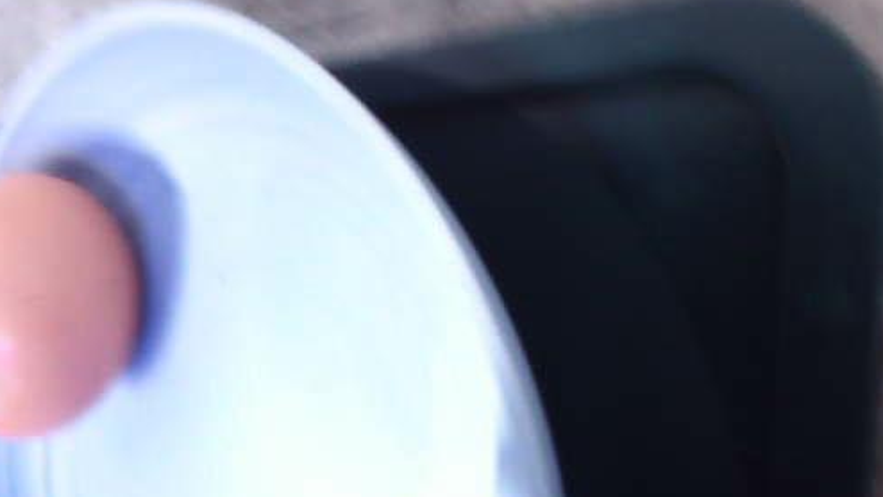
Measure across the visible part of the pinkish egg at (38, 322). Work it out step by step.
Real span ≈ 5.1 cm
Edges: (38, 172), (38, 433)
Span in the image = 433 − 172 = 261 px
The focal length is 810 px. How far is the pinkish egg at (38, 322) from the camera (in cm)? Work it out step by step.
Depth = focal length × real span ÷ span in the image = 810 × 5.1 ÷ 261 = 15.8 cm
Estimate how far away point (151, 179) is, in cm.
16.0
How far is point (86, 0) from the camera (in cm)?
20.1
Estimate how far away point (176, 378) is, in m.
0.17
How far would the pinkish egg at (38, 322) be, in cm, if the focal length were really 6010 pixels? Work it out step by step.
Depth = focal length × real span ÷ span in the image = 6010 × 5.1 ÷ 261 = 117.4 cm
